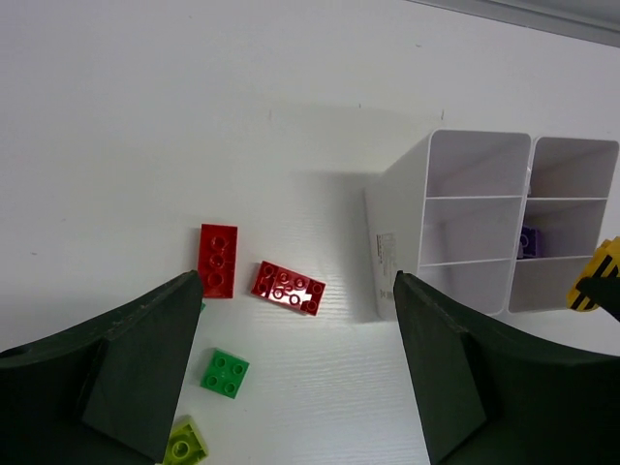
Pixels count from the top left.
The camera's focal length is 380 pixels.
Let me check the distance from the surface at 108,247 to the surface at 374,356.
approx 266mm
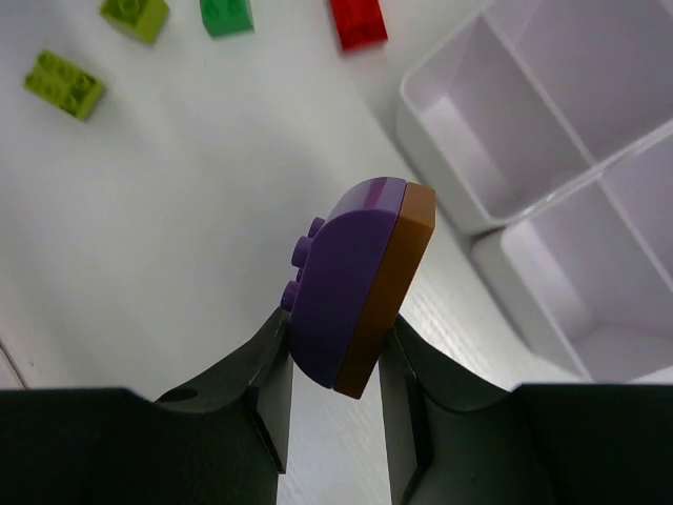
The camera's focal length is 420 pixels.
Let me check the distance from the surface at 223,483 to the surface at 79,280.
approx 287mm
